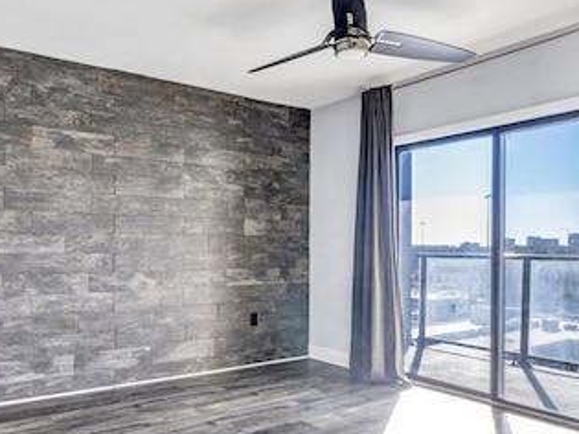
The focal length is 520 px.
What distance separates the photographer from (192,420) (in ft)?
10.8

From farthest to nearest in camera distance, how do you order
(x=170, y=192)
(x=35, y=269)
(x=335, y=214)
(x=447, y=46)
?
(x=335, y=214), (x=170, y=192), (x=35, y=269), (x=447, y=46)

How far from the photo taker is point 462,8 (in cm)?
326

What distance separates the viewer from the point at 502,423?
3478 millimetres

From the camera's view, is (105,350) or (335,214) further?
(335,214)

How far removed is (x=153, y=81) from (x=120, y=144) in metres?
0.62

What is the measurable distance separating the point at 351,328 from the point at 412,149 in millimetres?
1642

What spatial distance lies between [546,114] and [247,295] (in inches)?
109

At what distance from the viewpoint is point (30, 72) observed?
3.68 meters

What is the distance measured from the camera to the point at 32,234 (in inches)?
142

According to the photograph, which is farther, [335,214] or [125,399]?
[335,214]

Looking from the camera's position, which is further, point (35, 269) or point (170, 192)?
point (170, 192)

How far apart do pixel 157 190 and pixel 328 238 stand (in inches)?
70.6

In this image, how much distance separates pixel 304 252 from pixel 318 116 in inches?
54.0

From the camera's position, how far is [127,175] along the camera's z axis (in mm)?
4102

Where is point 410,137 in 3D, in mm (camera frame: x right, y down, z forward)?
(985, -648, 4522)

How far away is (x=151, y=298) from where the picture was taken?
4.18m

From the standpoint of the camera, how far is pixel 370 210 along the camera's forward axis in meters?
4.55

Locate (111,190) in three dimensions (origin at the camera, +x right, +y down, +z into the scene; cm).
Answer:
(-141, -20, 401)

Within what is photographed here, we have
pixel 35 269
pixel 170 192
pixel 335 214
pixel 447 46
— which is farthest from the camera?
pixel 335 214

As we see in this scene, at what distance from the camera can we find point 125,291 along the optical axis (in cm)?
404

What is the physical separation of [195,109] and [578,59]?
2815 millimetres

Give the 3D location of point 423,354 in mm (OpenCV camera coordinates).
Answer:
(1138, 1198, 4566)
